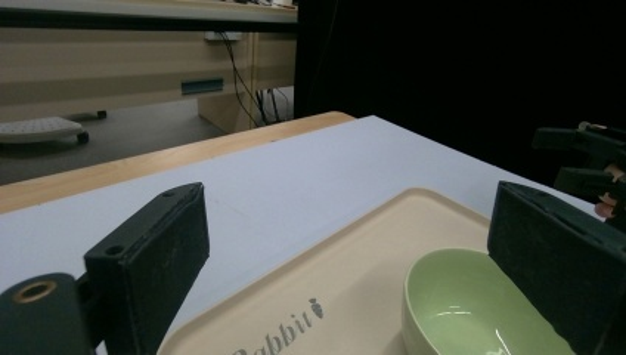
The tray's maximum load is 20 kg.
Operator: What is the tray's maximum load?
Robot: 20 kg
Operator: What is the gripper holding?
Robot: The gripper doesn't appear to be holding anything; its jaws are open.
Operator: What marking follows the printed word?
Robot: a small carrot
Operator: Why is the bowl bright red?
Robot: The bowl isn't red; it is light green.
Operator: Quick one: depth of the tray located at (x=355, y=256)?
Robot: About 32.5 centimeters
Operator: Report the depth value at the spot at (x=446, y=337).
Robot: About 25.8 centimeters
